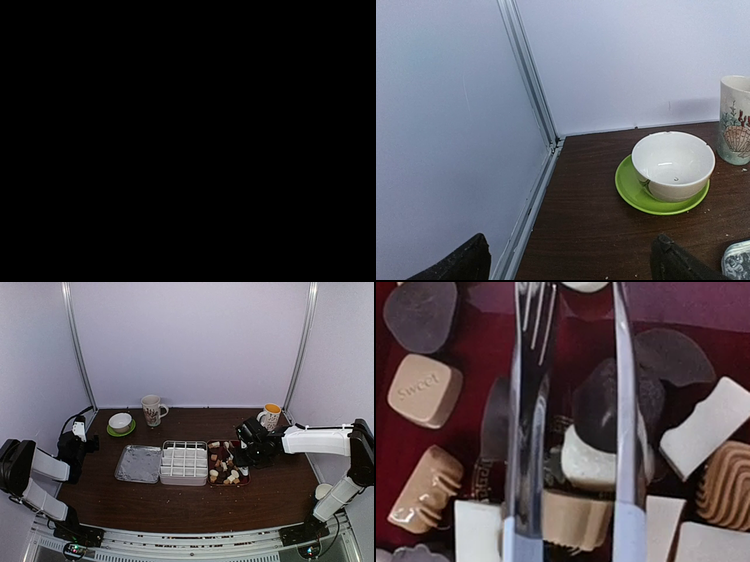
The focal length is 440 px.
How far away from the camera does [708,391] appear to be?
14.6cm

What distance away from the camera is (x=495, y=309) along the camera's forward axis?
176 mm

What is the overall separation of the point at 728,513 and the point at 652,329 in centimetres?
7.7

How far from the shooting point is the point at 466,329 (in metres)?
0.18

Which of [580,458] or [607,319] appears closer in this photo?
[580,458]

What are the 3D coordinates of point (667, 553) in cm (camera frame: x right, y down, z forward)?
(3.2, 4.0, 12.7)

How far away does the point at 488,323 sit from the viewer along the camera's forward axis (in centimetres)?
17.6

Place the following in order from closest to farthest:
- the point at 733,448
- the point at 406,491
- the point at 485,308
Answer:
the point at 733,448
the point at 406,491
the point at 485,308

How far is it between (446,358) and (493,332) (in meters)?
0.02

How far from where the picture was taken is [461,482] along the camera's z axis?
0.15 metres

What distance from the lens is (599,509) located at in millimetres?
139

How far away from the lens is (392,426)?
0.17 meters

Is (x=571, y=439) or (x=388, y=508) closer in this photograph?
(x=571, y=439)

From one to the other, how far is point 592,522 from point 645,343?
6.4 centimetres

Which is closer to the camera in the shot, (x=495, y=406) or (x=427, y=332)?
(x=495, y=406)

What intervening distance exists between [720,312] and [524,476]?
111 mm

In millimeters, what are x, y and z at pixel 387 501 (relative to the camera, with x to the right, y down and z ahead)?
(-73, 32, 170)

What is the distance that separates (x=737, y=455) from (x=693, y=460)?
1.4 centimetres

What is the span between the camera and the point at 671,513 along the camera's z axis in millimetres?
129

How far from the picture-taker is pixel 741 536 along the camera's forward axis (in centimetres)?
13.1

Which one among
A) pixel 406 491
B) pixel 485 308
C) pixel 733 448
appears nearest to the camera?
pixel 733 448

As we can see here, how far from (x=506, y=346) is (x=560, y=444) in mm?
46

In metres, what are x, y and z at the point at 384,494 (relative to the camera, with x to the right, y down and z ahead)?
(-0.074, 0.029, 0.171)
